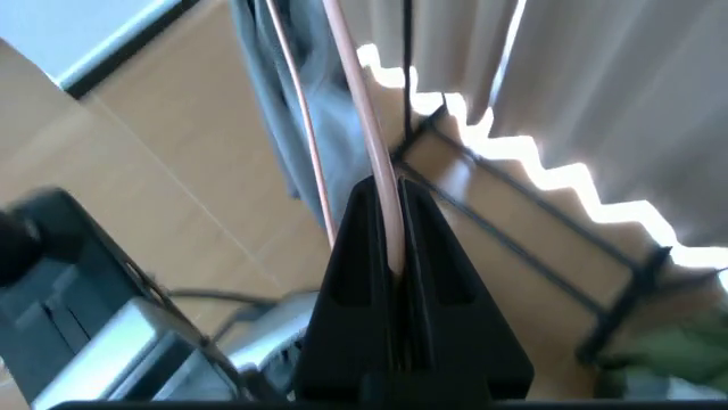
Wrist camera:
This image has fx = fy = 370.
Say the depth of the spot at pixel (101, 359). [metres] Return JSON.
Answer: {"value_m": 0.362}
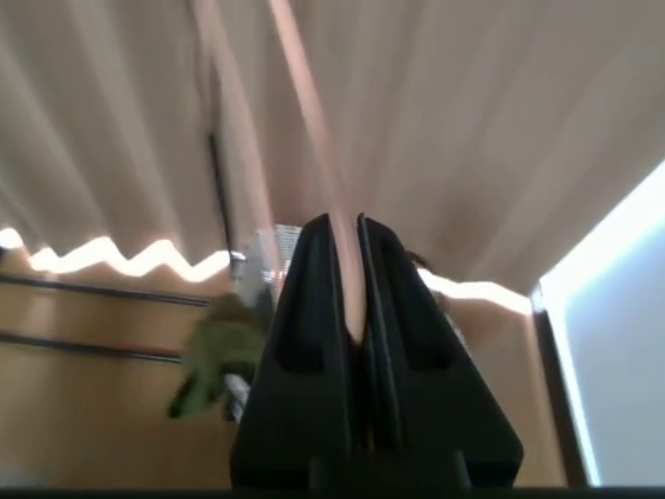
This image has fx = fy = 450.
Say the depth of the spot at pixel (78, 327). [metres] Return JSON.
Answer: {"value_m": 1.144}
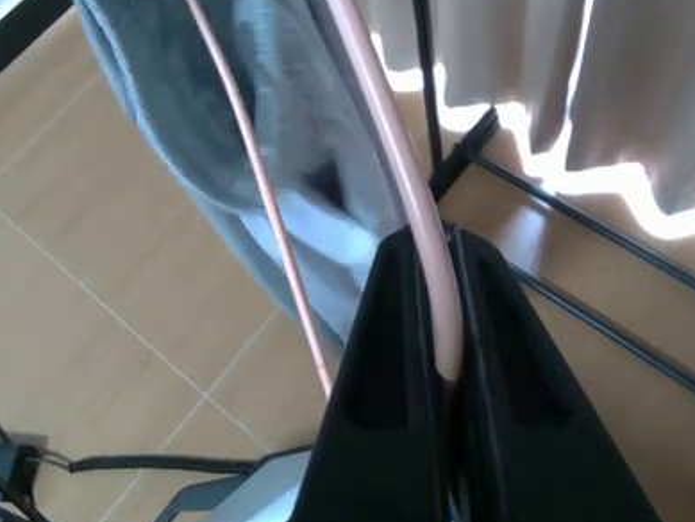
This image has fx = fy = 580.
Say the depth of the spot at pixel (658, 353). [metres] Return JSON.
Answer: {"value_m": 0.961}
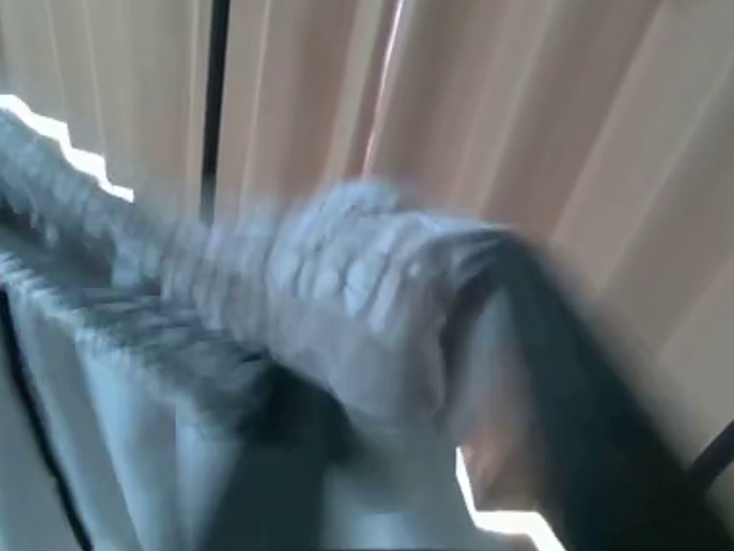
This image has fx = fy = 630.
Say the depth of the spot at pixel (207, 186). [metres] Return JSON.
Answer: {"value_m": 1.135}
